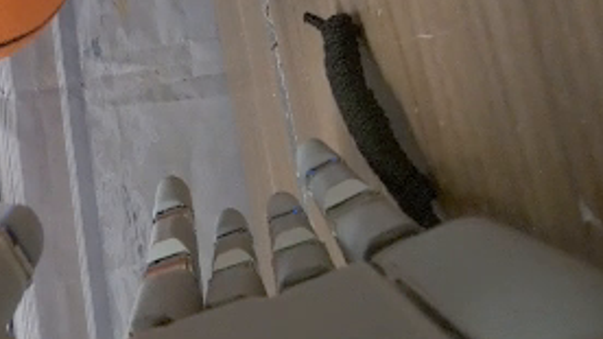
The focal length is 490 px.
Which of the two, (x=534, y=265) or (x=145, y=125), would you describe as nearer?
(x=534, y=265)

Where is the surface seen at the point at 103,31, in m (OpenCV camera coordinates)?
(-0.247, -0.162, 0.575)

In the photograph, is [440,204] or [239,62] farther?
[239,62]

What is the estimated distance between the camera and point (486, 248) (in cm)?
8.3

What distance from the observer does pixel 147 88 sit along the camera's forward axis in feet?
1.90

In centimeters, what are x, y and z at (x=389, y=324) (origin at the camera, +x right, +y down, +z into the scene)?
(1.1, 1.9, 7.2)

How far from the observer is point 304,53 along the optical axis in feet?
0.92

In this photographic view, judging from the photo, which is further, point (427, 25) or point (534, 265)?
point (427, 25)

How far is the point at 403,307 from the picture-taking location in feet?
0.24

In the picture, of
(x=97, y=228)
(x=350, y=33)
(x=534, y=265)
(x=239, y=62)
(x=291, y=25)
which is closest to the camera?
(x=534, y=265)

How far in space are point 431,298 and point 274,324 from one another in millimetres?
22

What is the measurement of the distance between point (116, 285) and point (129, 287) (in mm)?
16

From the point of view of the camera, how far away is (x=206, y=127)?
592 millimetres

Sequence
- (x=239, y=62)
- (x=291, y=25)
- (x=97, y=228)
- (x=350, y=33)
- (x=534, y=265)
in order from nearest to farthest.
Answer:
(x=534, y=265), (x=350, y=33), (x=291, y=25), (x=239, y=62), (x=97, y=228)

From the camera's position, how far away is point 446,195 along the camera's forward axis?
0.17 m

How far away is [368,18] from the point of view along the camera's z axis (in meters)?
0.20

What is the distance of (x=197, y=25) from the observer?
0.61 metres

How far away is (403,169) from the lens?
6.79 inches

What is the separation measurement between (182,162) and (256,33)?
23.7 cm

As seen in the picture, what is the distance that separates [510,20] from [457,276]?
7.1 cm

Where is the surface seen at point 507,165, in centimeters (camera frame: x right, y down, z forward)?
(4.7, -0.1, 13.8)

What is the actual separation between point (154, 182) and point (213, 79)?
0.458ft

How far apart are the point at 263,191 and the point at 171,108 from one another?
0.599 feet
